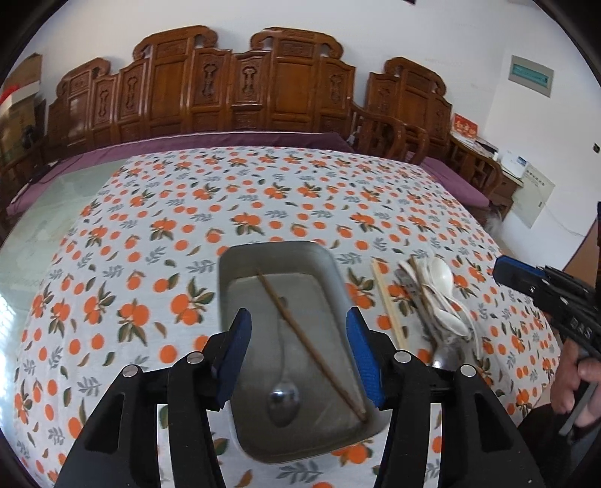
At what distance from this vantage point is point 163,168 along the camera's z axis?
471 millimetres

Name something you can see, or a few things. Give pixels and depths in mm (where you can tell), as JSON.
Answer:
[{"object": "metal tray", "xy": [326, 263], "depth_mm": 263}, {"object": "dark wooden chopstick", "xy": [307, 343], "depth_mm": 229}, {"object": "glass-topped table", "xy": [56, 210]}, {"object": "pale chopstick", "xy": [389, 305], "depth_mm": 281}, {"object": "tablecloth", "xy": [263, 194], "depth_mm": 423}, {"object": "metal spoon", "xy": [284, 401], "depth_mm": 182}]

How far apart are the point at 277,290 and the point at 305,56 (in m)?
1.323

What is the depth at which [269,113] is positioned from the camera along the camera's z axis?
108.1cm

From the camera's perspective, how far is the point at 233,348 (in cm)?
8.7

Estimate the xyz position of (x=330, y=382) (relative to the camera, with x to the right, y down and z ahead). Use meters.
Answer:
(0.030, 0.126, 0.203)

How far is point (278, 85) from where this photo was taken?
100.6cm

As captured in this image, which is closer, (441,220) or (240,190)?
(240,190)

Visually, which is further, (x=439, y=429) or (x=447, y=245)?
(x=447, y=245)

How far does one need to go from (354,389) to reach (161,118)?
1.430 m

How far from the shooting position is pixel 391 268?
330 mm

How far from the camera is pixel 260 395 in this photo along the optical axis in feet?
0.600

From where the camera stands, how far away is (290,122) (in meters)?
1.129

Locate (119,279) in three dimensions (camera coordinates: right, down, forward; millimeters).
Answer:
(-244, 33, 241)

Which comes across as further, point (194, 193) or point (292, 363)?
point (194, 193)

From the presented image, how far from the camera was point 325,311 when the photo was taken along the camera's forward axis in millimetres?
262

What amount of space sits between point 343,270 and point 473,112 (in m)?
2.057

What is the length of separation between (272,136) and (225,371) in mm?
1165
